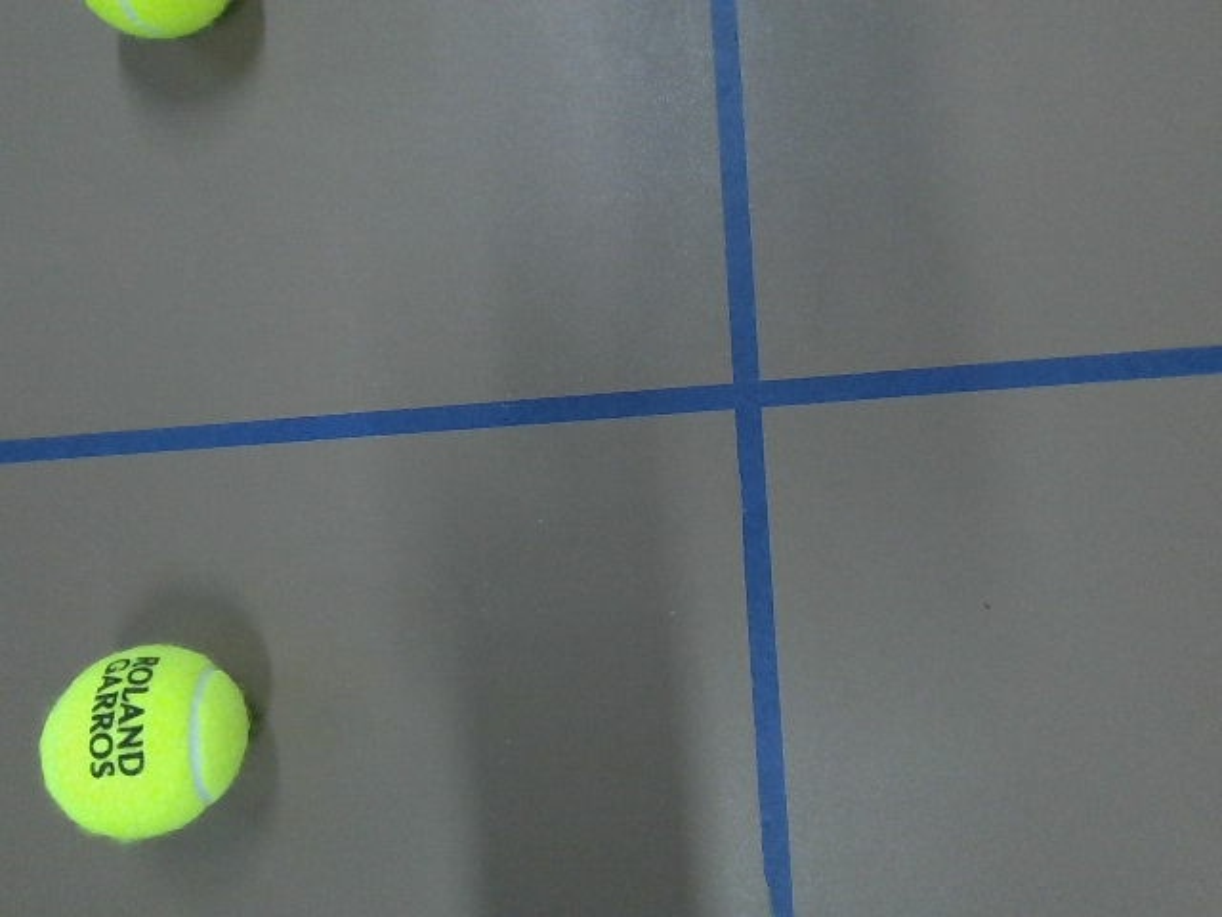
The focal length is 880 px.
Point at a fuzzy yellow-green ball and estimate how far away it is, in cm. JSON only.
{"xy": [142, 746], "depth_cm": 30.4}
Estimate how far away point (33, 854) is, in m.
0.377
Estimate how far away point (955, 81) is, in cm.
33.2
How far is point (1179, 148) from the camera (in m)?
0.320
